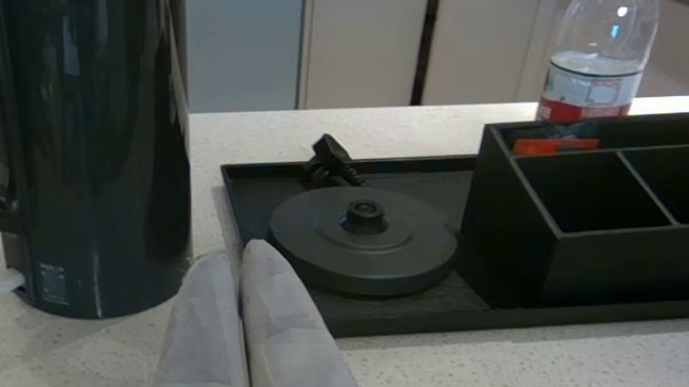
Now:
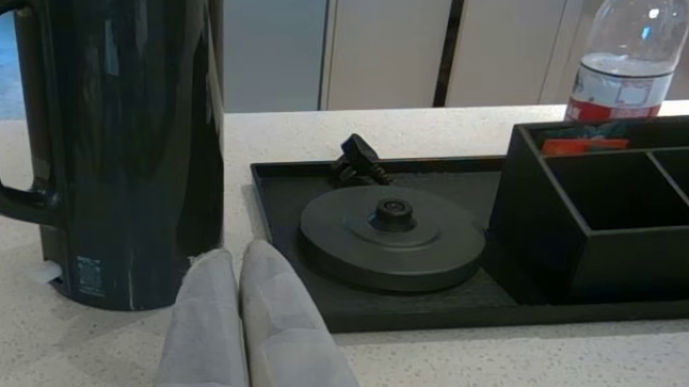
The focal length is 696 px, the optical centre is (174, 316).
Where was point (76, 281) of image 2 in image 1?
[39, 290]
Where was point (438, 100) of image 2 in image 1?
[415, 98]
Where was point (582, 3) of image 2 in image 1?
[556, 0]
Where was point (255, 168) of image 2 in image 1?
[225, 170]
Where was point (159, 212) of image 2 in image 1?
[123, 218]
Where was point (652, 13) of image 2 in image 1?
[620, 11]
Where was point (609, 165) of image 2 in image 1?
[580, 165]
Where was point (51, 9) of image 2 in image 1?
[5, 9]
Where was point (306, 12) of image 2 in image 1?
[282, 9]
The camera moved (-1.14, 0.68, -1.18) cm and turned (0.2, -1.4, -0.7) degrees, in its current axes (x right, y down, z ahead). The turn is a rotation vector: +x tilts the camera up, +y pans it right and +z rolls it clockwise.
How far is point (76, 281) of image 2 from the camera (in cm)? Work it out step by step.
In image 1: (39, 290)
Lens distortion: small
With the camera's turn undone = (39, 290) rotated by (-0.2, 1.4, 0.7) degrees = (57, 291)
Parallax in x = 57 - 76 = -19 px
Pixels from centre = 57 - 174 = -117 px
Depth = (focal length * move right - pixels from centre * move ahead) / parallax = (696 * (-1.14) - (-117) * (-1.18)) / (-19) = (-793.44 - 138.06) / (-19) = -931.5 / (-19) = 49.0 cm
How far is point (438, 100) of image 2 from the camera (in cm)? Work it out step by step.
In image 1: (415, 98)
Lens distortion: small
With the camera's turn undone = (415, 98) rotated by (-0.2, 1.4, 0.7) degrees = (437, 102)
Parallax in y = 102 - 100 = 2 px, too small to triangulate
Estimated depth ≈ 201.8 cm
